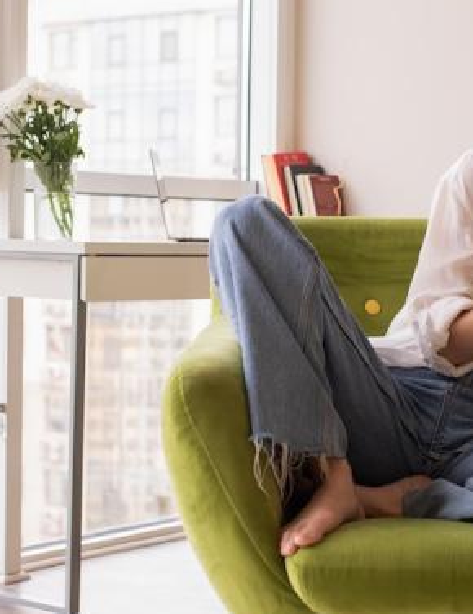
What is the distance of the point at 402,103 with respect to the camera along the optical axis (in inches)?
150

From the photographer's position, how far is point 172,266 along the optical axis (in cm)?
305

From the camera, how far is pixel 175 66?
384cm

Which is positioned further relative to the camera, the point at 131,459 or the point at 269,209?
the point at 131,459

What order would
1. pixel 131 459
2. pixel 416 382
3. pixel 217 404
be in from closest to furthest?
pixel 217 404 → pixel 416 382 → pixel 131 459

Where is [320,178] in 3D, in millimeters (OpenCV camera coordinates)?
(220, -335, 3877)

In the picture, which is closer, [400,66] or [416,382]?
[416,382]

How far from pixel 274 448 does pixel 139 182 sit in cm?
189

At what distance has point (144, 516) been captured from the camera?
3.76 m

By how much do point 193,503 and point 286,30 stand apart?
2369 mm

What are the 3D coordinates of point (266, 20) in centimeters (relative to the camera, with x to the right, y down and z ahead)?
(8, -77, 403)

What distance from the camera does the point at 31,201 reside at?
133 inches

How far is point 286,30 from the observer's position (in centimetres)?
402

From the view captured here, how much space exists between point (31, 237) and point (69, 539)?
2.42ft

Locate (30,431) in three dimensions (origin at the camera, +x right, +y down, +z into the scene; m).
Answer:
(-0.47, 0.29, 3.39)

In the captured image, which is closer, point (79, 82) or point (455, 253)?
point (455, 253)

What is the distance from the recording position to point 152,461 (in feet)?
12.4

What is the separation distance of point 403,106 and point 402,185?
0.66ft

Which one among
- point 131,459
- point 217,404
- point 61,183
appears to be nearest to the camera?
point 217,404

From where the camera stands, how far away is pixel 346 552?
5.88 feet

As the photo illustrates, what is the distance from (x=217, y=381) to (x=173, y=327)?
2046 mm

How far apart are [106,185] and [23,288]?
646 millimetres

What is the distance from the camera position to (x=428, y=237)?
2.30 m
